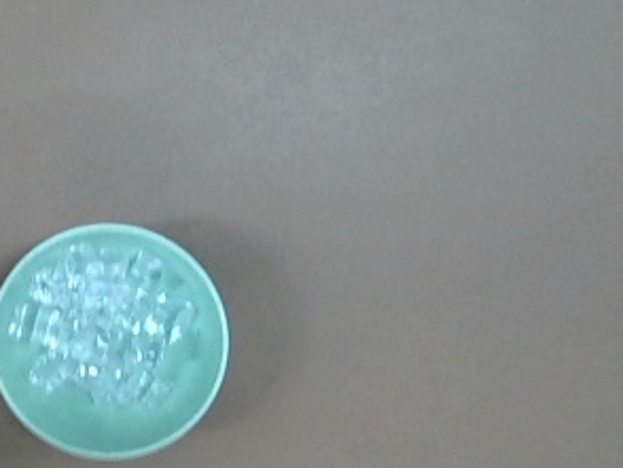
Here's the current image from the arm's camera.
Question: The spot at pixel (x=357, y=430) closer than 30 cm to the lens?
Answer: no

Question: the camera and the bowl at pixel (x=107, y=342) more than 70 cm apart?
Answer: no

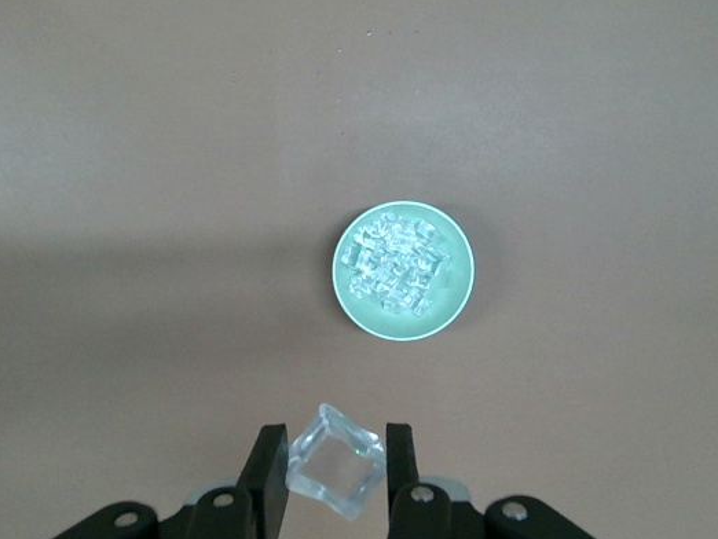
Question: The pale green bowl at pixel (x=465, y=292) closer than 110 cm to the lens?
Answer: yes

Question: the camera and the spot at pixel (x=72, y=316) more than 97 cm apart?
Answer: no

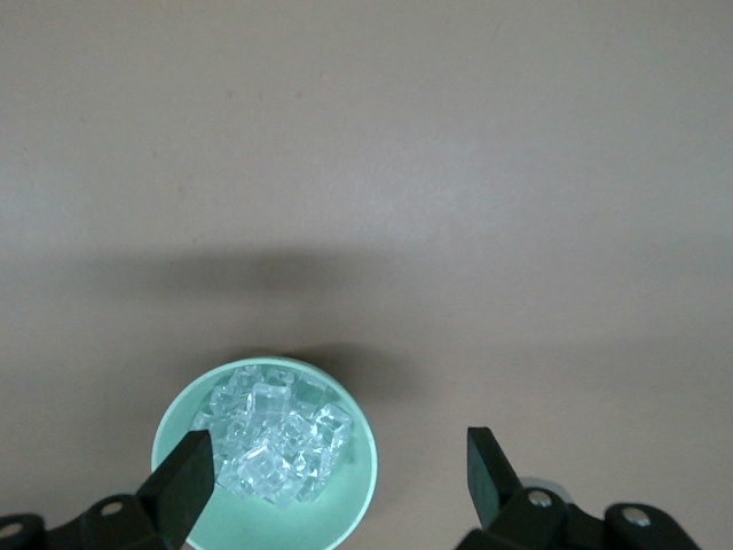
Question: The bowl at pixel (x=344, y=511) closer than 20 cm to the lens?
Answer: no

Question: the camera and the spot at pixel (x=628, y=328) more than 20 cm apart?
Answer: yes

